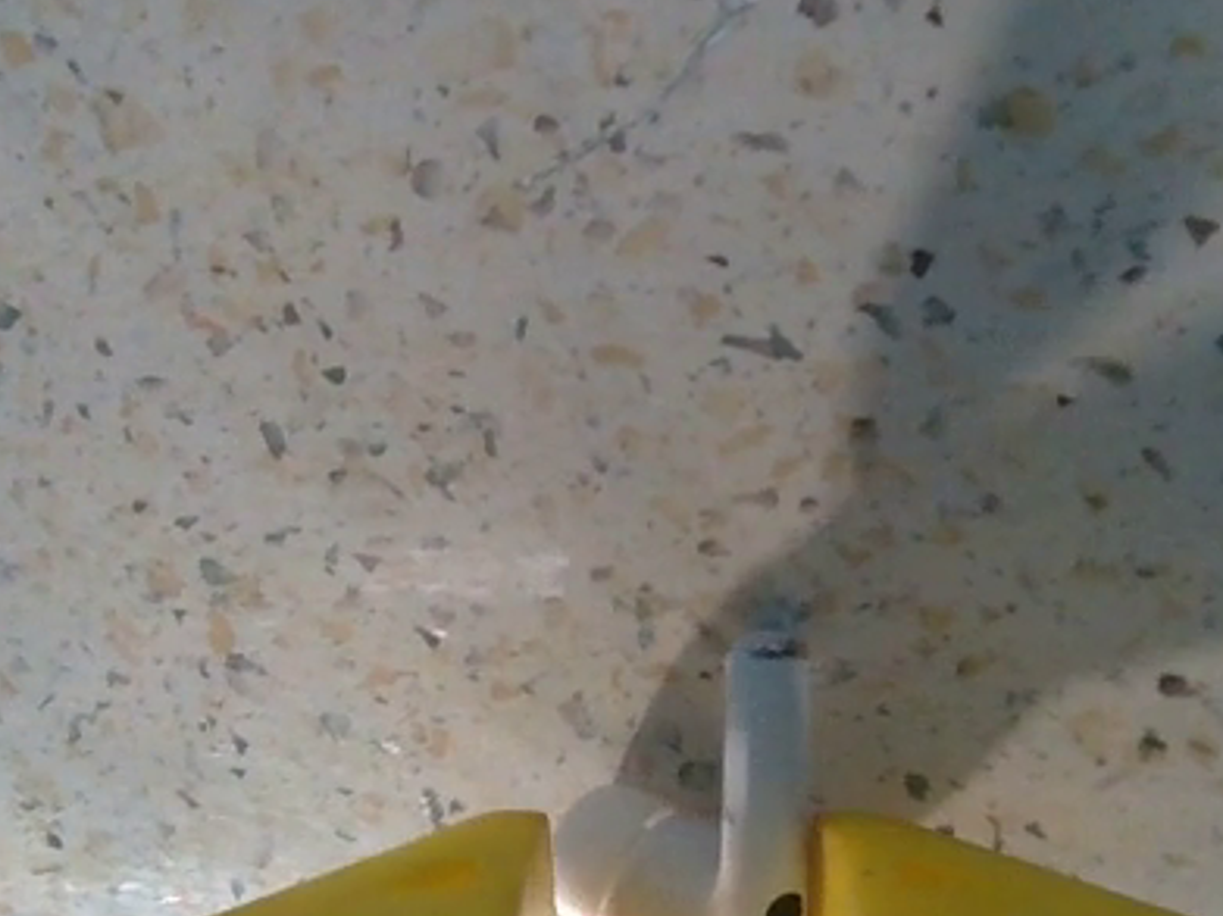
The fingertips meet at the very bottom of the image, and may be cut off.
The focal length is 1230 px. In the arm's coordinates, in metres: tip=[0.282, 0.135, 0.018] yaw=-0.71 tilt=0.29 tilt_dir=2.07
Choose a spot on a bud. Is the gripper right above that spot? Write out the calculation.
Bud: at (708, 905)
Spot straight below the gripper: (679, 873)
Gap right in the image ≈ 0.003 m
Gap up in the image ≈ -0.002 m
Image right, in the arm's axes = (cos(yaw), sin(yaw)) = (cos(-0.71), sin(-0.71)) = (0.758, -0.652)
Image up, in the arm's axes = (-sin(yaw), cos(yaw)) = (0.652, 0.758)
Move = gap right · image right + gap up · image up = 0.003 · (0.758, -0.652) + (-0.002) · (0.652, 0.758) = (0.001, -0.003) m
New position = tip + move = (0.282, 0.135) + (0.001, -0.003) = (0.283, 0.132) m
Distance to move = √(0.001² + (-0.003)²) = 0.003 m
Lined up (within 0.02 m)? 0.003 < 0.02, so yes
